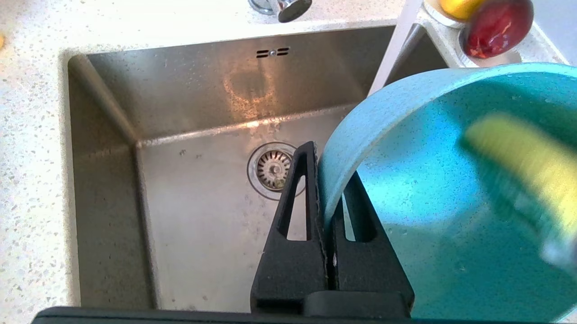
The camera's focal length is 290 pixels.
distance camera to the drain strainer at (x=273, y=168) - 20.1 inches
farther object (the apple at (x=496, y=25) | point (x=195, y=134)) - point (x=195, y=134)
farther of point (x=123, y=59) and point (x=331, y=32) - point (x=331, y=32)
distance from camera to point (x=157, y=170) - 18.3 inches
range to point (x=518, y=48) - 17.8 inches
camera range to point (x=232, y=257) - 17.5 inches
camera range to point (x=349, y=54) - 16.9 inches
